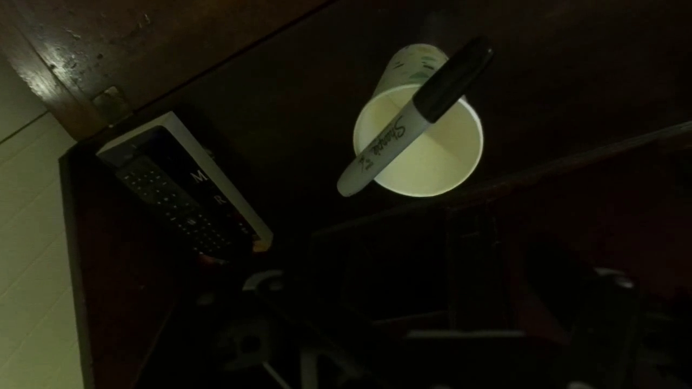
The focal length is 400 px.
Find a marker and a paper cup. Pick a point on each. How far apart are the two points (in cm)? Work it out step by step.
Marker: pixel (440, 92), depth ≈ 22.2 cm
Paper cup: pixel (436, 162), depth ≈ 28.9 cm
Gap in the image plane ≈ 3.6 cm
Depth gap = 28.9 − 22.2 = 6.7 cm
Straight-line distance = √(gap in the image plane² + depth gap²) = √(3.6² + 6.7²) = 7.6 cm
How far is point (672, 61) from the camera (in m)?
0.311
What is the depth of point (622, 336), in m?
0.087
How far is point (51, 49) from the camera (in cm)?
39.5
